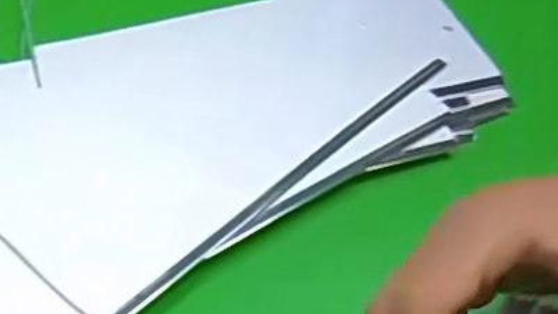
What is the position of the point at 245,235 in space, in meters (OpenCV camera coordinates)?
(-0.017, 0.039, 0.422)

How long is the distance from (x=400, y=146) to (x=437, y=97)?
0.156 feet

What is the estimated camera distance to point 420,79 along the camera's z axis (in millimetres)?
492

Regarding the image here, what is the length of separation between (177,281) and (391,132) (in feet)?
0.468

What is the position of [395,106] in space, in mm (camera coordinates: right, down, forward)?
(64, -28, 476)

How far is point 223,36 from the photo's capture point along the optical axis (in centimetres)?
54.4

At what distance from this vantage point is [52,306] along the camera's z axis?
1.283 ft

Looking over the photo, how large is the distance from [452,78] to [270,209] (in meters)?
0.143

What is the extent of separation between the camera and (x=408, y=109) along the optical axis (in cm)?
47.8

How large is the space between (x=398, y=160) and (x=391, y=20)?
0.464 ft

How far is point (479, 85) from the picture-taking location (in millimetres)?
499

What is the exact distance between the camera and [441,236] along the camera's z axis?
279mm

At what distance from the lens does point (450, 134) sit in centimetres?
47.4

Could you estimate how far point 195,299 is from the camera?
0.411 m

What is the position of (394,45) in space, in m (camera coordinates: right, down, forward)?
(0.077, -0.075, 0.580)

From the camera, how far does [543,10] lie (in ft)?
3.490

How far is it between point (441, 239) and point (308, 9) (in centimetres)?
29.8

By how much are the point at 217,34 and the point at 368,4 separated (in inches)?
3.96
